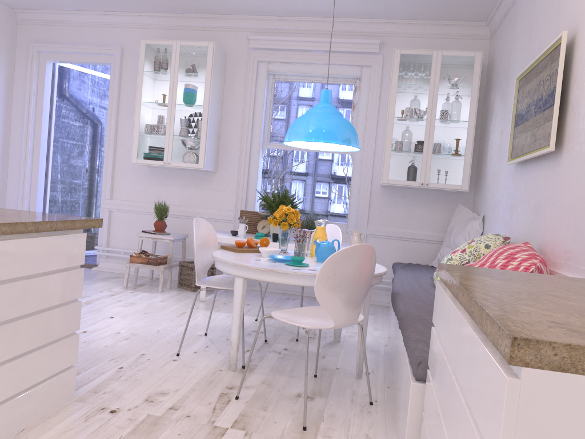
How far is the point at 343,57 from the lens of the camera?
5.33 m

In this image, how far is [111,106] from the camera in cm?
586

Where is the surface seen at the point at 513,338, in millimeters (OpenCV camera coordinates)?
(342, 184, 783)

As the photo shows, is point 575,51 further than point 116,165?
No

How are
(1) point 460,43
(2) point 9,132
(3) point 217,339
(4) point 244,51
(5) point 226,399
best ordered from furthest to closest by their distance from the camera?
(2) point 9,132 → (4) point 244,51 → (1) point 460,43 → (3) point 217,339 → (5) point 226,399

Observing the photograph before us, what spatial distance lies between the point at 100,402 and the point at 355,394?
4.26ft

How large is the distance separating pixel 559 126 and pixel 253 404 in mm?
2201

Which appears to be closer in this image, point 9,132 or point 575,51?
point 575,51

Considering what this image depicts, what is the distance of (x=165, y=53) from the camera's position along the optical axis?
5.26 m

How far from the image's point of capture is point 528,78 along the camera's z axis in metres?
3.26

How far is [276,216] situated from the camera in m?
3.52

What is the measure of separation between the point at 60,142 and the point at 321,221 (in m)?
4.34

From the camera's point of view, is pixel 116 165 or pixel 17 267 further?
pixel 116 165

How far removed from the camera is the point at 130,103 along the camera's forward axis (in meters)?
5.76

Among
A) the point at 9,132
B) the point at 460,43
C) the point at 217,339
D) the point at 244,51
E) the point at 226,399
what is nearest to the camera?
the point at 226,399

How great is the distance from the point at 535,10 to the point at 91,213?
5629 millimetres

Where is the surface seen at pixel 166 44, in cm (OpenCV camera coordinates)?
(-131, -182, 525)

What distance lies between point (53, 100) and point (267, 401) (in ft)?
17.0

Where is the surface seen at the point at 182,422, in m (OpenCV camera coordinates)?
(-0.48, 0.89, 2.23)

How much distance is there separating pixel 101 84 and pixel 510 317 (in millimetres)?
6777

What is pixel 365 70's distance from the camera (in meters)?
5.33

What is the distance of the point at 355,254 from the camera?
7.70 ft

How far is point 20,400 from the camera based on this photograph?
2.02 m
